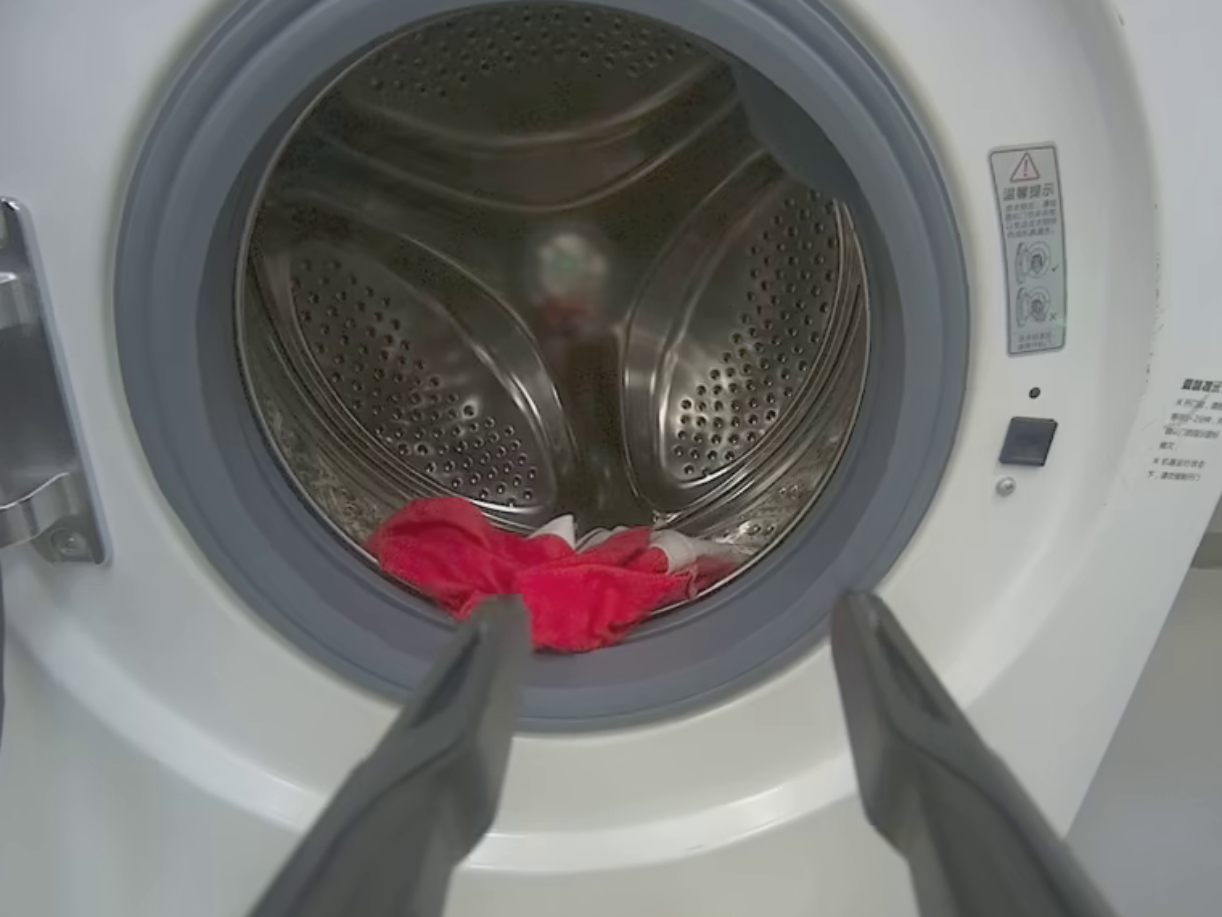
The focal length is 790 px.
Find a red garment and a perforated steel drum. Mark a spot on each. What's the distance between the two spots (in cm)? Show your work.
Red garment: at (587, 589), depth: about 41.8 cm
Perforated steel drum: at (558, 296), depth: about 64.2 cm
Offset across the image: about 23.3 cm
Depth offset = 64.2 - 41.8 = 22.4 cm
Total distance = sqrt(offset across the image^2 + depth offset^2) = sqrt(23.3^2 + 22.4^2) = 32.3 cm
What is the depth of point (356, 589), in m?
0.39
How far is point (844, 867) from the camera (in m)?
0.44
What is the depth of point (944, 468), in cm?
35.4
